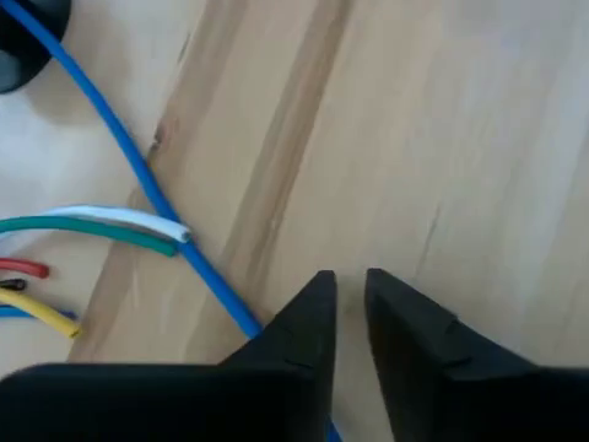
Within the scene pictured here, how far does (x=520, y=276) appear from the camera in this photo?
0.315 ft

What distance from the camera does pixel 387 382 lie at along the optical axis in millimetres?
85

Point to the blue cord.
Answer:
(127, 140)

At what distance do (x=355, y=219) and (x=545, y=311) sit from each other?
53 millimetres

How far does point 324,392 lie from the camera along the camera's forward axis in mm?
72

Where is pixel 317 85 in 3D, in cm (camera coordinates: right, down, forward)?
(0.7, -4.3, 12.5)

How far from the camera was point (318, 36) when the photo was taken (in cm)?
12.8

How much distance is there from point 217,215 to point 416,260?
0.206 feet

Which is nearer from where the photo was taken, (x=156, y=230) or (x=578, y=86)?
(x=578, y=86)

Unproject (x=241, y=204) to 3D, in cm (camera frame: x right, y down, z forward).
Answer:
(-1.7, -0.5, 12.6)

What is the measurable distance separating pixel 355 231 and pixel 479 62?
0.06 metres

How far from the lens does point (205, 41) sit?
14.4 cm

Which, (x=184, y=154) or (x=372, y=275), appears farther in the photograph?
(x=184, y=154)

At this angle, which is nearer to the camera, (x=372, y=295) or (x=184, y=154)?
(x=372, y=295)

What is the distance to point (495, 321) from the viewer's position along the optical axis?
96 mm

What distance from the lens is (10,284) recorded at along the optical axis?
14.9 centimetres

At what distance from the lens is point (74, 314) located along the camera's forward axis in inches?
5.49

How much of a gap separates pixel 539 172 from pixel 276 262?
75 millimetres
